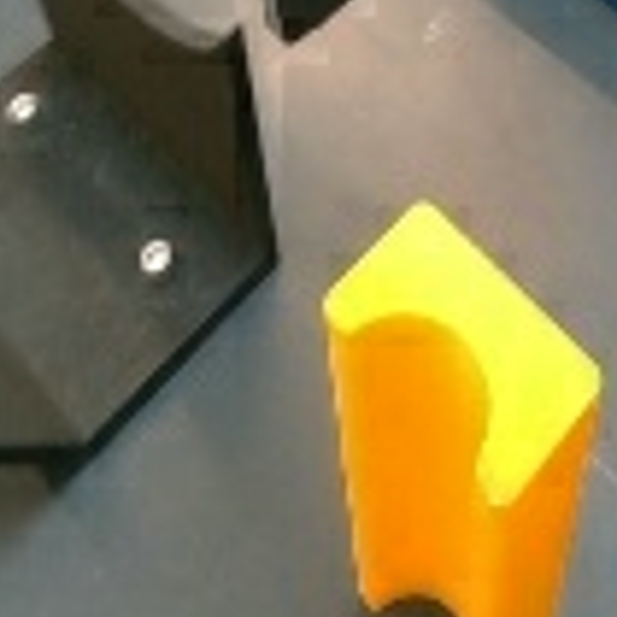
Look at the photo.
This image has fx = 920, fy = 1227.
If I drew a straight line from the surface at (384, 32) to the surface at (461, 102), how long would it be in meters? Tell me briefly.
=> Best guess: 0.041 m.
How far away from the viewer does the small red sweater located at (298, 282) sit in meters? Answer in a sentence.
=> I don't see the small red sweater anywhere in the frame.
Locate the dark fixture with one point.
=> (14, 190)
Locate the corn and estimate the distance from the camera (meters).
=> I can't tell, because I don't see any corn.
